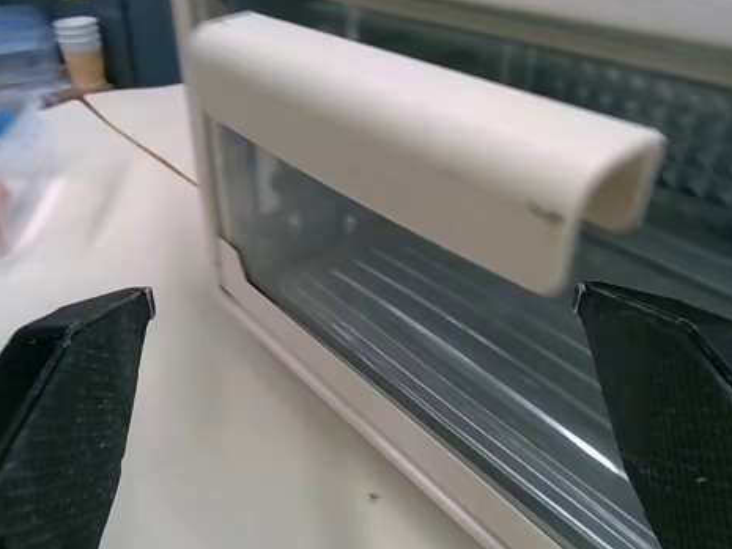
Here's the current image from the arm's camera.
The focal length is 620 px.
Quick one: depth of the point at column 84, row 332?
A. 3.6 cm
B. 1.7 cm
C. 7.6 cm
C
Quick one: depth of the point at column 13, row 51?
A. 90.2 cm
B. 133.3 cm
A
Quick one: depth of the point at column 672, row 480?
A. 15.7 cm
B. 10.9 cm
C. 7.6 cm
C
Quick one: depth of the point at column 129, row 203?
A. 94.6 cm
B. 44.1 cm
B
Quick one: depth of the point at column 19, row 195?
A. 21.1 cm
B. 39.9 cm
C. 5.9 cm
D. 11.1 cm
B
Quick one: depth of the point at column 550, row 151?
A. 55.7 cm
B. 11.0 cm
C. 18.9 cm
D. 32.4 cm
B
